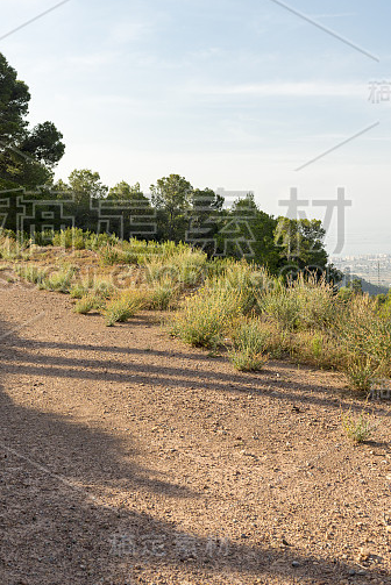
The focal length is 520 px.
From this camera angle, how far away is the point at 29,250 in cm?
1634

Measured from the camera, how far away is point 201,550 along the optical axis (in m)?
3.19

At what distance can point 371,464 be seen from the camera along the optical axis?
4.53 meters

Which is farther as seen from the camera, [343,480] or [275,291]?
[275,291]

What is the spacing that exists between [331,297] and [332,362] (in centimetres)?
144

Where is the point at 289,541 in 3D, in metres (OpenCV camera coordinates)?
(0.56, 1.49, 3.34)

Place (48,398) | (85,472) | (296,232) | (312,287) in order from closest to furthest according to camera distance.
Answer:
1. (85,472)
2. (48,398)
3. (312,287)
4. (296,232)

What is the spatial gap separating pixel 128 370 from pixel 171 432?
1.93 metres

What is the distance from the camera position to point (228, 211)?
3570 centimetres

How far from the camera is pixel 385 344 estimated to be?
631 centimetres

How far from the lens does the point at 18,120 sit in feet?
98.8

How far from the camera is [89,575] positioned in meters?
2.88

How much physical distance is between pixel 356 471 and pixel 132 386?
277cm

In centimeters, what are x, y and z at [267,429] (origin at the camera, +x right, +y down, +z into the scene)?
(68, 130, 517)

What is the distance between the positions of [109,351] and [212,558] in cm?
472

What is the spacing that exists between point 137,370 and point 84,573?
13.0 feet

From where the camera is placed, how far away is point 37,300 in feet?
36.2

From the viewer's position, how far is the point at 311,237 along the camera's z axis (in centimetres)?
3489

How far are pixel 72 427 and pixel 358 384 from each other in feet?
10.8

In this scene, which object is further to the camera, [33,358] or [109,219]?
[109,219]

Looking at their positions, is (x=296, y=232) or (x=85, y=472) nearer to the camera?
(x=85, y=472)

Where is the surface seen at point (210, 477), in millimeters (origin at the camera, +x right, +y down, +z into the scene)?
(105, 1407, 4164)

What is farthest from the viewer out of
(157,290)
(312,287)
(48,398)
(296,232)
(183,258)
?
(296,232)
